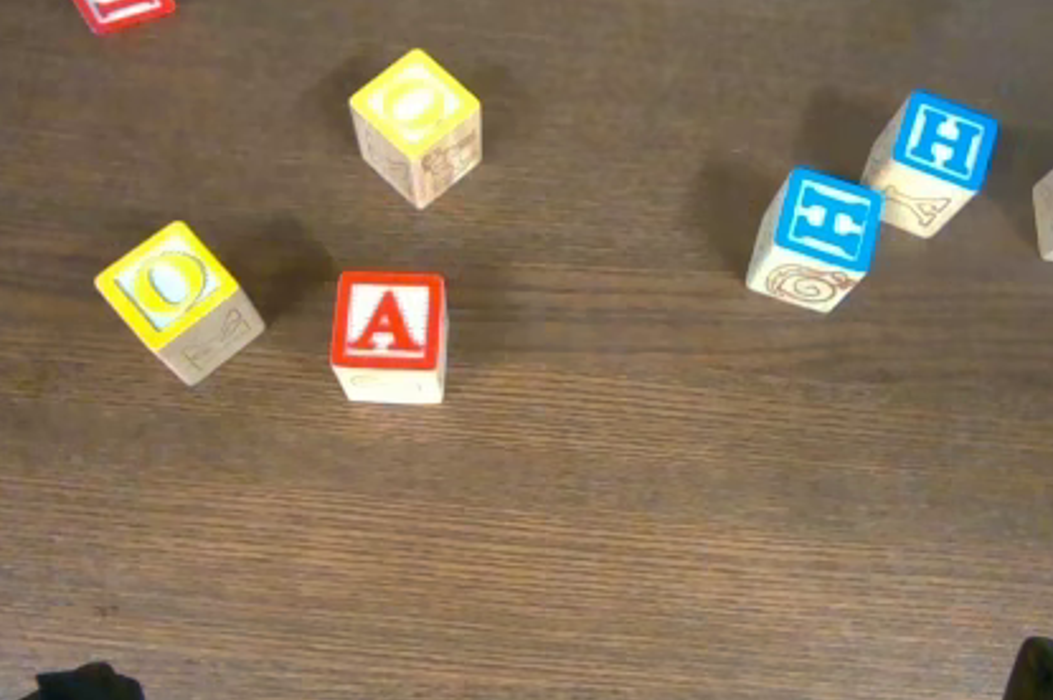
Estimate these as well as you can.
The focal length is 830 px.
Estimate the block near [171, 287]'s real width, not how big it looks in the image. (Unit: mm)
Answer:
42
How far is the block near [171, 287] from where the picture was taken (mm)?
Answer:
235
